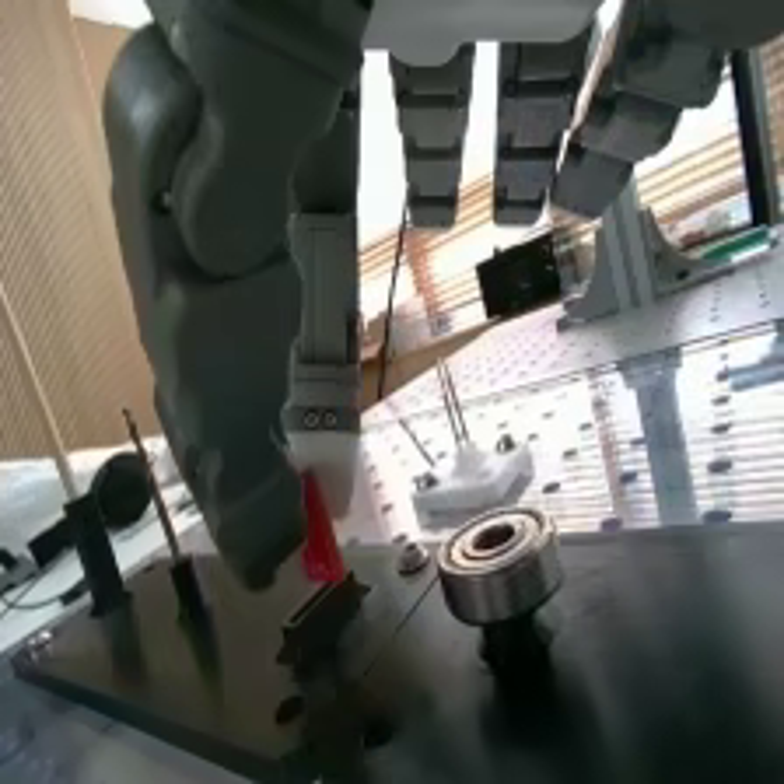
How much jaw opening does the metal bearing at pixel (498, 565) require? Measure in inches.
0.9 in
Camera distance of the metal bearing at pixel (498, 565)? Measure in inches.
3.4 in
